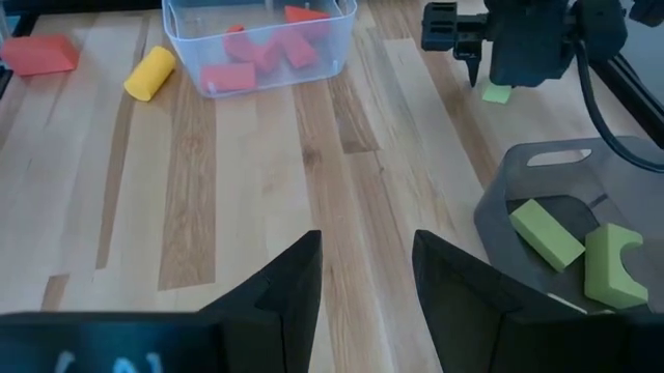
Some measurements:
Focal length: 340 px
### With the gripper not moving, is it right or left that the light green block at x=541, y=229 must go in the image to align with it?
left

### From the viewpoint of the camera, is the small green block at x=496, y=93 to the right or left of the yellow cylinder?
right

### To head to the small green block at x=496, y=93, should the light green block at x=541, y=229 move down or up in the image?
up

